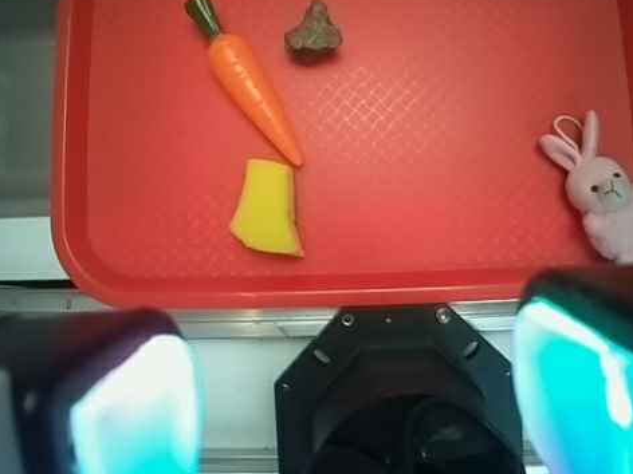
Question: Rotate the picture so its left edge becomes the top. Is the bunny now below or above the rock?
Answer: below

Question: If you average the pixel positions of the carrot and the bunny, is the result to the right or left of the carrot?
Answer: right

